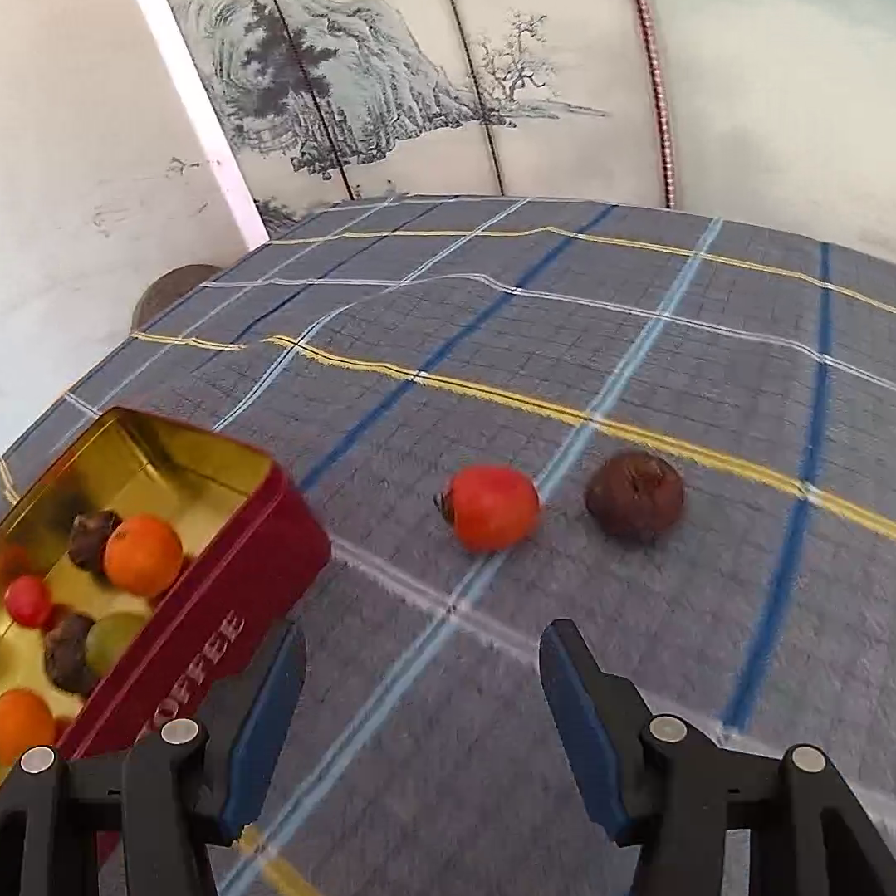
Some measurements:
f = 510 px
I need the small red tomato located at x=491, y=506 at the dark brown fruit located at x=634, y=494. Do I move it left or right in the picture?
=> Right.
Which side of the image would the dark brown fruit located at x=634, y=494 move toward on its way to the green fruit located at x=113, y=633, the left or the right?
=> Left.
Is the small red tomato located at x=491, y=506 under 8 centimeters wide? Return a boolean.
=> True
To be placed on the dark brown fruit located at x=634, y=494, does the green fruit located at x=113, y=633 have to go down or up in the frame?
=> Up.
